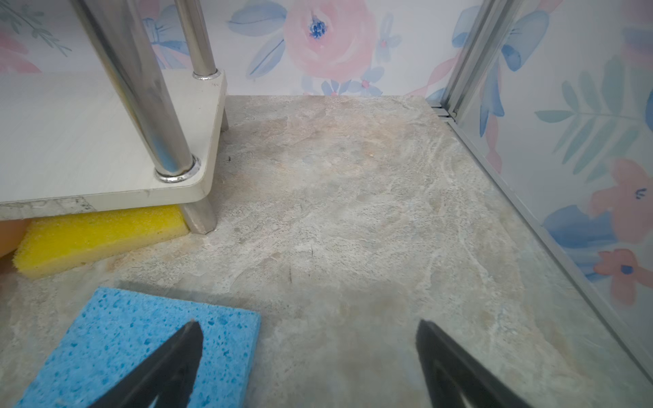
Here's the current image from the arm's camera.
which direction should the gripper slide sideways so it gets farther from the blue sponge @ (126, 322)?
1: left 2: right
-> 2: right
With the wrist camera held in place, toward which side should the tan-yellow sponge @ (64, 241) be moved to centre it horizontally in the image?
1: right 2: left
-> 1: right
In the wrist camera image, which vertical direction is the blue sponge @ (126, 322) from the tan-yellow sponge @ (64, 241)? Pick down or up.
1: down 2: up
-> 1: down
